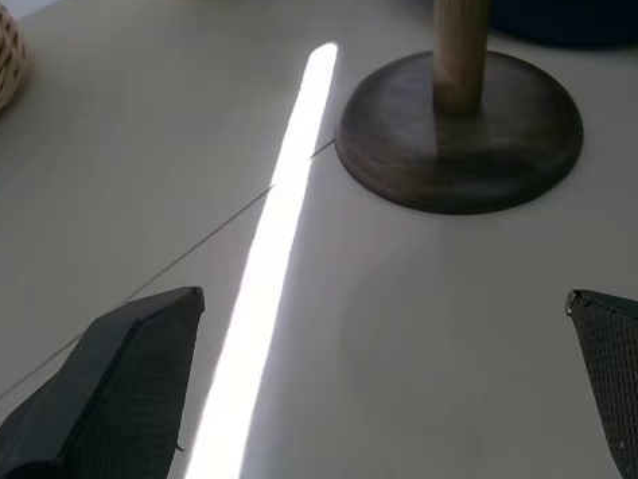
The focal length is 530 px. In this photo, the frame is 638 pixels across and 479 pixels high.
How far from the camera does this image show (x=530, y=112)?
30.4 cm

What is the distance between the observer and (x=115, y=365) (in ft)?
0.220

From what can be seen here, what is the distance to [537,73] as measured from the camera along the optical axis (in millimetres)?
327

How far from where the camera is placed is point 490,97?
0.314 meters

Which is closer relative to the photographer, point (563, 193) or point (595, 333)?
point (595, 333)

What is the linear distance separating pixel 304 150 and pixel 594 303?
24.9cm

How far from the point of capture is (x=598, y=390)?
9.1cm

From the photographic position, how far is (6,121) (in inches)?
15.46

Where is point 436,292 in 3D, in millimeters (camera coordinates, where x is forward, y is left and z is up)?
(247, -55, -25)

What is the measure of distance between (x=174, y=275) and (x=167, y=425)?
20.4cm

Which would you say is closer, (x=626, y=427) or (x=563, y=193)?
(x=626, y=427)

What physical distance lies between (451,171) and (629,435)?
0.214m

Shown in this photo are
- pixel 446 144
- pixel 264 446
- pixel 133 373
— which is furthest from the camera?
pixel 446 144

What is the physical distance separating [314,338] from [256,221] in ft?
0.269

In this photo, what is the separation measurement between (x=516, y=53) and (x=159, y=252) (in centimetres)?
26.6

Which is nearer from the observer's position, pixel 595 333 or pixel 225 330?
pixel 595 333

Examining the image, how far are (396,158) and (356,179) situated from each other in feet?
0.085

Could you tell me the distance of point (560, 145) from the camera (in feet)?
0.937

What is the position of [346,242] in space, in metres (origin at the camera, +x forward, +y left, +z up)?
(0.276, -0.014, -0.002)

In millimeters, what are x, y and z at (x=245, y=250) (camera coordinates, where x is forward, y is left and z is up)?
(281, 38, -6)

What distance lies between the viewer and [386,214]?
285mm

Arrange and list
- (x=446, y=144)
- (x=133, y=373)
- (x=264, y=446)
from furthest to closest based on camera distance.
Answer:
(x=446, y=144) → (x=264, y=446) → (x=133, y=373)

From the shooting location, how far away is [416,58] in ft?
1.136
